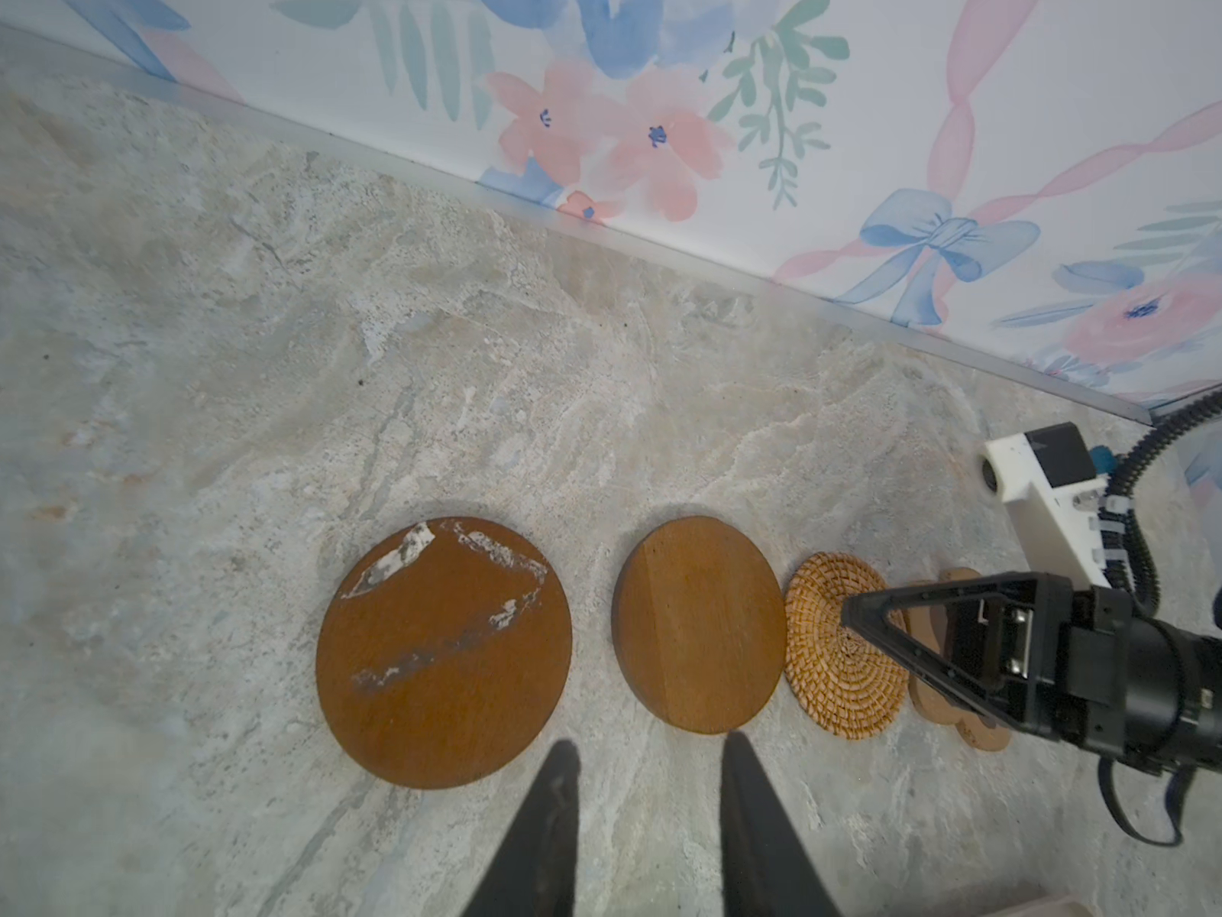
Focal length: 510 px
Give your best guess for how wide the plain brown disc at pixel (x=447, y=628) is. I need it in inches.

approximately 4.2 inches

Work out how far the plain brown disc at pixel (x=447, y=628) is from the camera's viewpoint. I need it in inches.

approximately 9.2 inches

